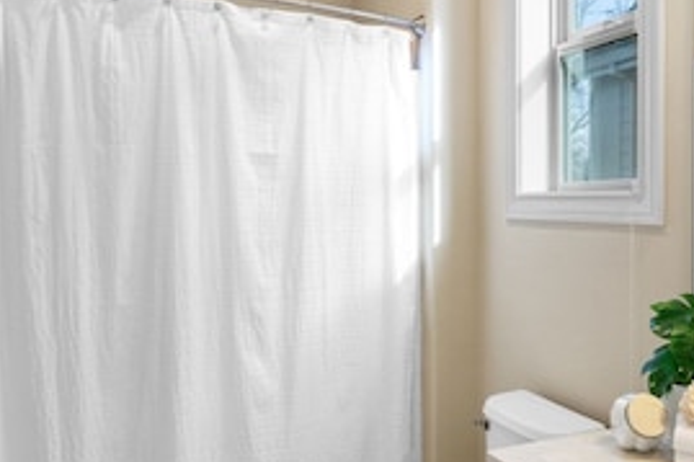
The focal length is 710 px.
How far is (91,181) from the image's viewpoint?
86.5 inches

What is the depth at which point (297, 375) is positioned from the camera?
239 cm

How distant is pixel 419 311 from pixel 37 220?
124 centimetres

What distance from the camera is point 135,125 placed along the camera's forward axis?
2236 millimetres

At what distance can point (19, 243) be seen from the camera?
2135mm

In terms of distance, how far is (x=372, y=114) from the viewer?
247 cm

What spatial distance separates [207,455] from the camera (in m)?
2.30

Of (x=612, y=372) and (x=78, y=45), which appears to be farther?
(x=78, y=45)

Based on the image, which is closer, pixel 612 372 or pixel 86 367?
pixel 612 372

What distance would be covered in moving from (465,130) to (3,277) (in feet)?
4.84

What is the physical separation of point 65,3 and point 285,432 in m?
1.46

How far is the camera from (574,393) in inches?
75.9

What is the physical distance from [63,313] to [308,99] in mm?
983

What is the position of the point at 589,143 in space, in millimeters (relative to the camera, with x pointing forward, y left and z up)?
(2020, -730, 261)

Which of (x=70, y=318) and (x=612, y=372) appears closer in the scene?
(x=612, y=372)

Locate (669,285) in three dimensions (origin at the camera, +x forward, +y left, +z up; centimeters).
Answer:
(159, -77, -13)

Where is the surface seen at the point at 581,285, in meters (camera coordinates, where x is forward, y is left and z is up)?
(1.90, -0.66, -0.15)

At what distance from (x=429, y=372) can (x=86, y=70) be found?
1.46 metres

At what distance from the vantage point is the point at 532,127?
7.10ft

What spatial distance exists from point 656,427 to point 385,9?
1.97 meters

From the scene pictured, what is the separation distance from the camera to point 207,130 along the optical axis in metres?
2.30
